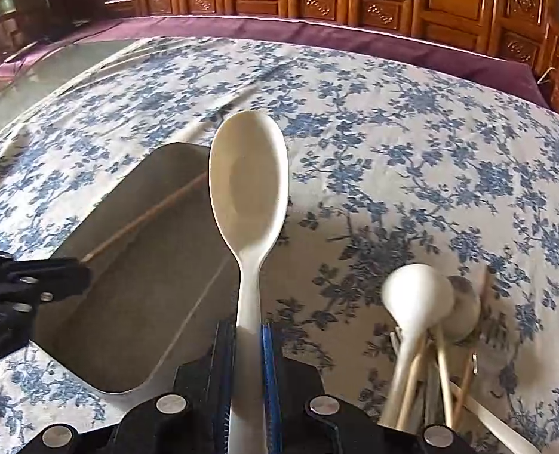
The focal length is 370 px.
Q1. Depth to point (539,331), please. In inches, please.
A1. 9.3 inches

Q2. Guess how far point (202,243) is from the lens. In inches, please.
A2. 11.9 inches

Q3. Which is at a greater distance from the camera, point (344,73) or point (211,410)?
A3. point (344,73)

Q4. How far away does point (34,295) sit from the point where this was shot in inches?
A4. 5.7 inches

Q5. What's farther from the viewpoint: point (119,383) or point (282,284)?
A5. point (282,284)

Q6. Can you estimate how far point (119,383) is from point (34,295) in inches?
A6. 4.1 inches

Q7. Estimate the real-world distance between point (344,73) and point (211,410). In inches, please.
A7. 22.0 inches

